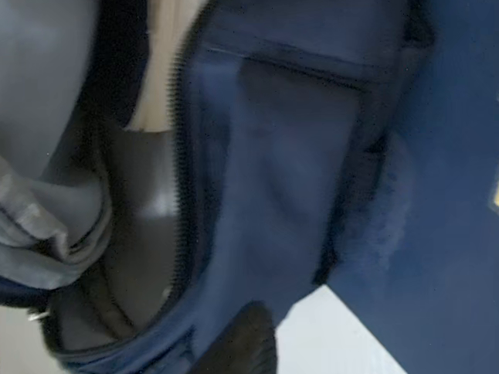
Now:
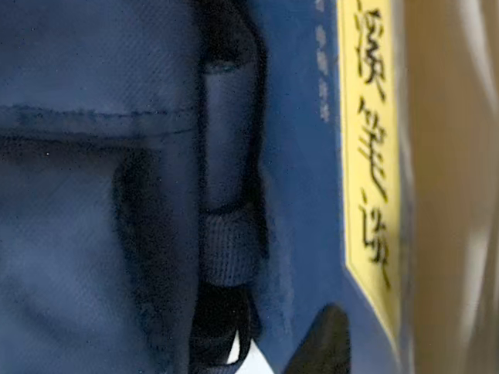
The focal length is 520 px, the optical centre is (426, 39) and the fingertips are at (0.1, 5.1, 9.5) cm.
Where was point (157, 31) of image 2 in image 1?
[390, 13]
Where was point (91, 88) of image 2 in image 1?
[340, 42]
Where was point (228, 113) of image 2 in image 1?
[405, 81]
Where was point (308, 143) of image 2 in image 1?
[469, 117]
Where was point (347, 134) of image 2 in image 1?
out of view
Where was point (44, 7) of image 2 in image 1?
out of view
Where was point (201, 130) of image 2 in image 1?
[390, 86]
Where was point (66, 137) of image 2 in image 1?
[311, 72]
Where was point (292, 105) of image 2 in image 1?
[456, 90]
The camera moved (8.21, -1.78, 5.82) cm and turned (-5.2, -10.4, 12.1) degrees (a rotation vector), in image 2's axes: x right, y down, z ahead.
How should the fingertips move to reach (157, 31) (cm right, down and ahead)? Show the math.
Match in image 1: (390, 13)
Lens distortion: small
With the camera's turn undone = (390, 13) rotated by (5.2, 10.4, -12.1) degrees = (474, -36)
Shift in x = 474 - 157 = 317 px
Pixels from centre = 474 - 426 = 48 px
Depth = (focal length × move right - pixels from centre × move ahead) / shift = (520 × 8.21 - 48 × 5.82) / 317 = (4269.2 - 279.36) / 317 = 3989.84 / 317 = 12.6 cm
Right of the camera = (x - centre x) × depth / focal length = (157 - 426) × 12.6 / 520 = -6.5 cm
Down from the camera = (y - centre y) × depth / focal length = (31 - 39) × 12.6 / 520 = -0.2 cm
Offset = (right, down, depth) - fingertips = (-6.5, -0.2, 12.6) - (0.1, 5.1, 9.5) = (-6.6, -5.3, 3.1) cm
Between the fingers? no
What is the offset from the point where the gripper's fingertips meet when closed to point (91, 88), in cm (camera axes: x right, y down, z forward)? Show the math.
Match in image 1: (340, 42)
Lens distortion: small
With the camera's turn undone = (340, 42) rotated by (5.2, 10.4, -12.1) degrees = (432, 3)
Shift in x = 432 - 91 = 341 px
Pixels from centre = 432 - 426 = 6 px
Depth = (focal length × move right - pixels from centre × move ahead) / shift = (520 × 8.21 - 6 × 5.82) / 341 = (4269.2 - 34.92) / 341 = 4234.28 / 341 = 12.4 cm
Right of the camera = (x - centre x) × depth / focal length = (91 - 426) × 12.4 / 520 = -8.0 cm
Down from the camera = (y - centre y) × depth / focal length = (88 - 39) × 12.4 / 520 = 1.2 cm
Offset = (right, down, depth) - fingertips = (-8.0, 1.2, 12.4) - (0.1, 5.1, 9.5) = (-8.1, -3.9, 2.9) cm
Between the fingers? no
